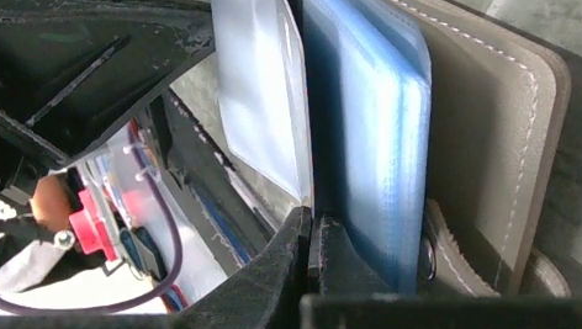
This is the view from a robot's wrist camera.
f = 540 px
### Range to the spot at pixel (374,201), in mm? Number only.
110

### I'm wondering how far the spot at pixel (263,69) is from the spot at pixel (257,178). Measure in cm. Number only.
9.4

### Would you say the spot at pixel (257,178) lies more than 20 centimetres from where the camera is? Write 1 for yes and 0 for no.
1

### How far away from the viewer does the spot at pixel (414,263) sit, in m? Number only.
0.110

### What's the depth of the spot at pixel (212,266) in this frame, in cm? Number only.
42.4

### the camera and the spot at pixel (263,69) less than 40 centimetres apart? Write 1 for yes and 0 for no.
1

